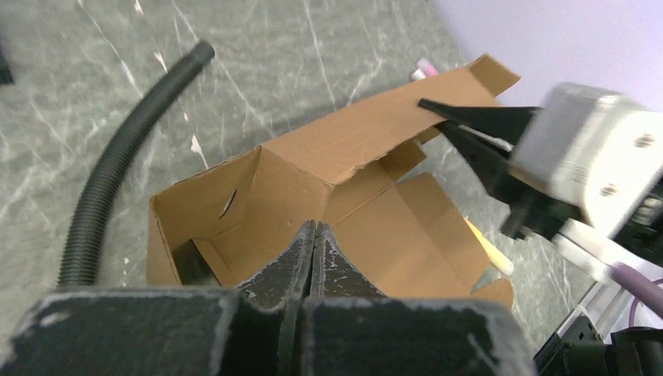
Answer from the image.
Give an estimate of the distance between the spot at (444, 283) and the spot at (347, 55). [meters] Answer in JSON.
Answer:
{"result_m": 0.375}
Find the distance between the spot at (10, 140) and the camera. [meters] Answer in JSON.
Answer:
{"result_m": 0.303}
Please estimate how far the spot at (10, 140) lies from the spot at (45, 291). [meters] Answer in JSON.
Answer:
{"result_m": 0.138}
